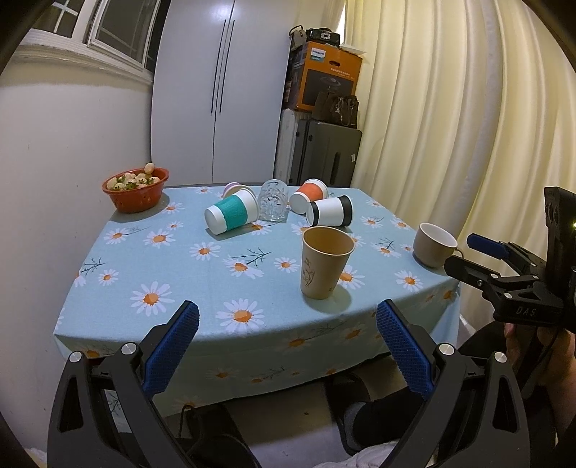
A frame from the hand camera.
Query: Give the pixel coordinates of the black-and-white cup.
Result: [329, 212]
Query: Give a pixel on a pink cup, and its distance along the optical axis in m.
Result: [233, 188], 0.452 meters
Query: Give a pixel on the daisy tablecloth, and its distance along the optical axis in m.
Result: [179, 281], 0.299 meters
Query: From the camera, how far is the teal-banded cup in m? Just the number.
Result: 0.405
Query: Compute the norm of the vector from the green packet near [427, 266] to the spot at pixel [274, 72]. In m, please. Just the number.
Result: Not found
